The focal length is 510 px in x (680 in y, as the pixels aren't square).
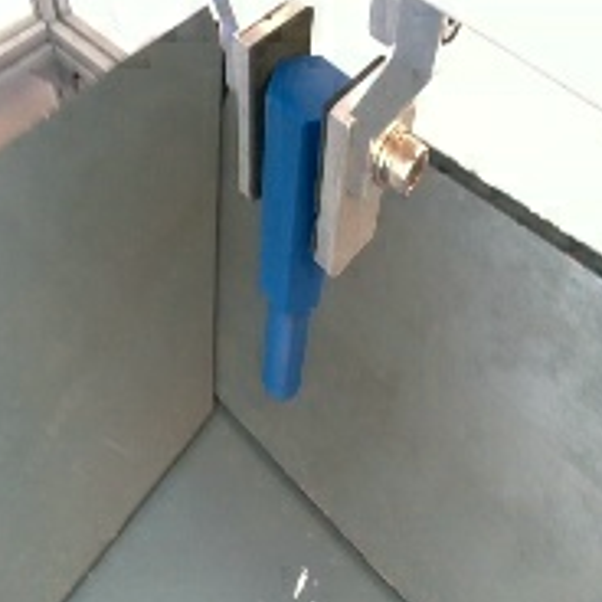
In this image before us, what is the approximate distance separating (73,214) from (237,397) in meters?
0.161

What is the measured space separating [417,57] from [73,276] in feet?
0.984

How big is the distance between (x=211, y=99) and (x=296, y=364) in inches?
10.58

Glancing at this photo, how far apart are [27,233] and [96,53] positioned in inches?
18.07

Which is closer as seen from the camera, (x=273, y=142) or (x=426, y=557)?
(x=273, y=142)

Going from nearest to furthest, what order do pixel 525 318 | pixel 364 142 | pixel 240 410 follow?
pixel 364 142 → pixel 525 318 → pixel 240 410

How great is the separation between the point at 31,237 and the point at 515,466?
12.92 inches

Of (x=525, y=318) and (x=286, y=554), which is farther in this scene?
(x=286, y=554)

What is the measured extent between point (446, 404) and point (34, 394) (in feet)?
0.890

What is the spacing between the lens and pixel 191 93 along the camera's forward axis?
1.301 feet

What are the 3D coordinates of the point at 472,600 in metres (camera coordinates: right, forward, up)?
(0.110, 0.333, -0.145)

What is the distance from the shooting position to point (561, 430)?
314 mm

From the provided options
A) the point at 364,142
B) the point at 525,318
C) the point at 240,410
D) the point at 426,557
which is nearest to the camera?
the point at 364,142

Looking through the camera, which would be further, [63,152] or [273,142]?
[63,152]

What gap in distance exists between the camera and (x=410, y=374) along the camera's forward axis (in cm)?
35.2

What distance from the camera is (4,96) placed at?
70.4 cm

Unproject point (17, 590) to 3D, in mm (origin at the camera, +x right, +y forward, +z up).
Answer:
(-183, 318, -141)

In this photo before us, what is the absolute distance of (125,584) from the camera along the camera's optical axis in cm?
35.0

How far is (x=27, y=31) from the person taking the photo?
27.90 inches

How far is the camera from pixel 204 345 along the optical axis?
1.335 ft

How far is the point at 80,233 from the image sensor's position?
34.5 cm

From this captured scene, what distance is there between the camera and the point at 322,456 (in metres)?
0.378

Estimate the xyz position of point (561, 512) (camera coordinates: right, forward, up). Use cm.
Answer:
(15.6, 31.4, -9.5)
